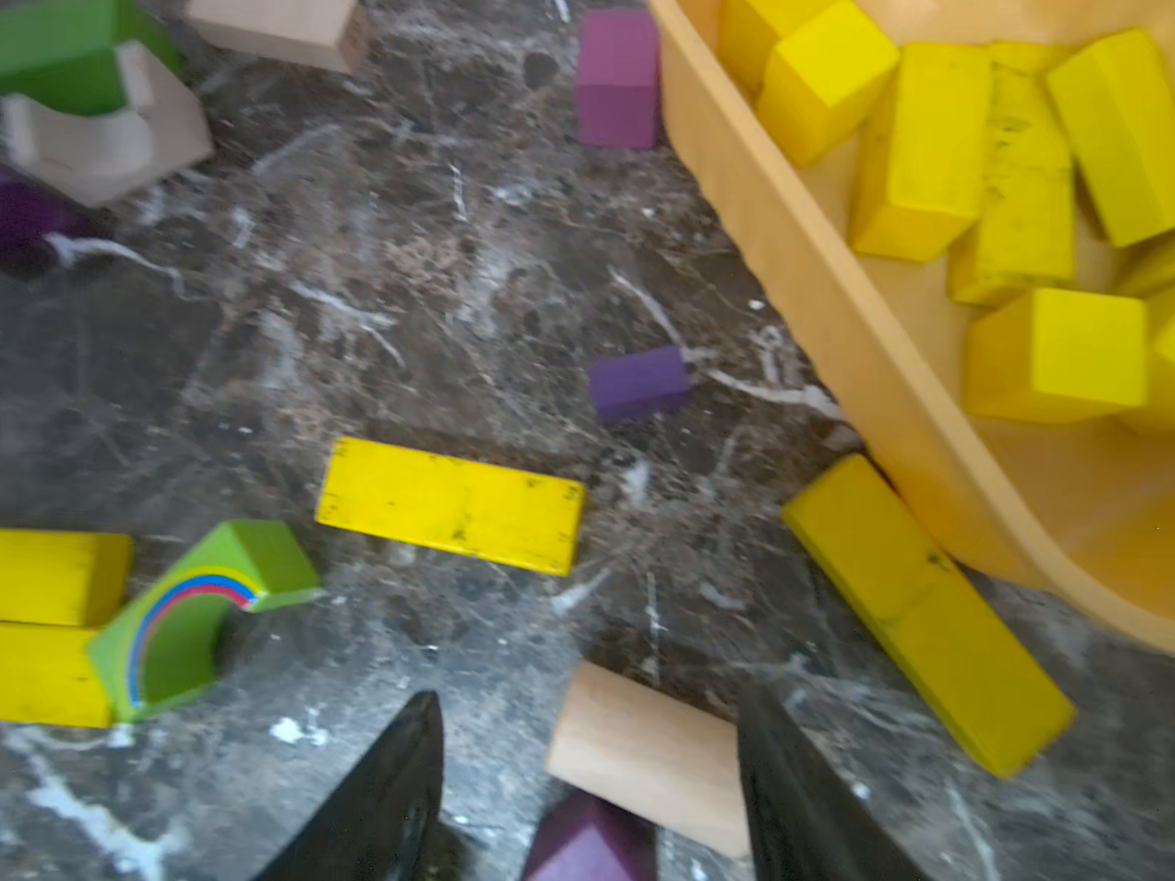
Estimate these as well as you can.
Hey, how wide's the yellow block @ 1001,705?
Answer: 32 mm
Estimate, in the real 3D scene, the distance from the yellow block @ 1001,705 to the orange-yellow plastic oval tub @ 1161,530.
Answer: 70 mm
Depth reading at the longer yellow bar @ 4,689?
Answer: 173 mm
